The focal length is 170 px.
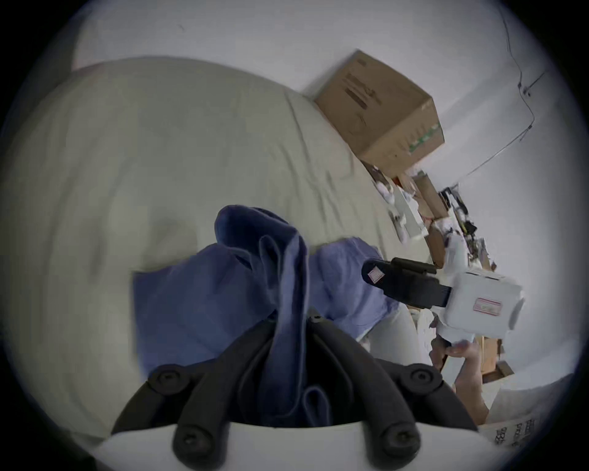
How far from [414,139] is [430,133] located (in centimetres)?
12.2

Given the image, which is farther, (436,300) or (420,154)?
(420,154)

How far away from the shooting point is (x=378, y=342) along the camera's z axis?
1.027ft

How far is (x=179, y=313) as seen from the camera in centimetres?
13.8

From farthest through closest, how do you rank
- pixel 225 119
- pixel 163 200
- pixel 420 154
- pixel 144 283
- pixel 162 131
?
1. pixel 420 154
2. pixel 225 119
3. pixel 162 131
4. pixel 163 200
5. pixel 144 283

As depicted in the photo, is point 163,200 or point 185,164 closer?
point 163,200

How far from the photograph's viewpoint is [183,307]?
0.473 ft

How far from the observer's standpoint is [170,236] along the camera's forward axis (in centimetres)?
17.4

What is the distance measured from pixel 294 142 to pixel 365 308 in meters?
0.438

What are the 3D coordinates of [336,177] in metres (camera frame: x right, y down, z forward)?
(0.124, -0.173, 0.484)

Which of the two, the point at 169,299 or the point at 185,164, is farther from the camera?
the point at 185,164

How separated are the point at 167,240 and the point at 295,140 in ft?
1.391

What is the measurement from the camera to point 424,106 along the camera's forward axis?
47.1 centimetres

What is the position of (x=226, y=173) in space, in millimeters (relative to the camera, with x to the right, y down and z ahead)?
(-112, -104, 263)

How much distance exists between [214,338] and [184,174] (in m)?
0.223

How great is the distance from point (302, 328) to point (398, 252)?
1.865 feet

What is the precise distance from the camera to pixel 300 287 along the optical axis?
0.103 m

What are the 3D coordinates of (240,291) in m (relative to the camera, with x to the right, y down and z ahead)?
(-0.062, 0.063, 0.188)

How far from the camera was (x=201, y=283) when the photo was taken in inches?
6.52

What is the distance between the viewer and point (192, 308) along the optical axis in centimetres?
14.9

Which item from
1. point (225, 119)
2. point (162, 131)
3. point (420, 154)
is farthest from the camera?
point (420, 154)

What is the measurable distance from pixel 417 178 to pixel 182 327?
196.3 cm

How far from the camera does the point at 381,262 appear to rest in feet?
0.704
